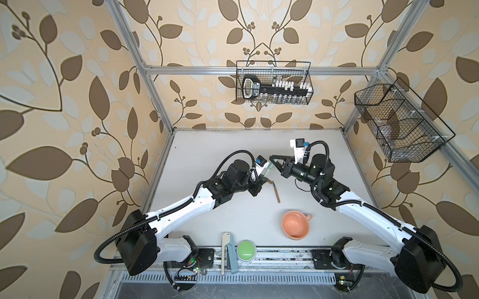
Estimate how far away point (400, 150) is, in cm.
64.1
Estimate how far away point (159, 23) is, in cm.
79.0
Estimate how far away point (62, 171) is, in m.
0.553
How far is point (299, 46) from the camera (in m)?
0.855
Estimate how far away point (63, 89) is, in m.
0.548
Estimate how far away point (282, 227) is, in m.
0.816
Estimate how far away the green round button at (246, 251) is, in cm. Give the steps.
Physical size ≈ 8.1 cm
Edges: (237, 251), (256, 251)
Apparent size = 256 - 237 = 19 px
Focal length ≈ 180 px
Distance = focal length · physical size / apparent size = 180 · 8.1 / 19 = 76.7 cm
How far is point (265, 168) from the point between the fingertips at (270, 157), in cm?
7.0
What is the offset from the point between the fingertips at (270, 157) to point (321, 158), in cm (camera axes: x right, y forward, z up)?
14.8, -14.3, 0.3
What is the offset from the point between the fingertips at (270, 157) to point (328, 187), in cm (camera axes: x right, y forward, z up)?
17.4, -13.0, -9.2
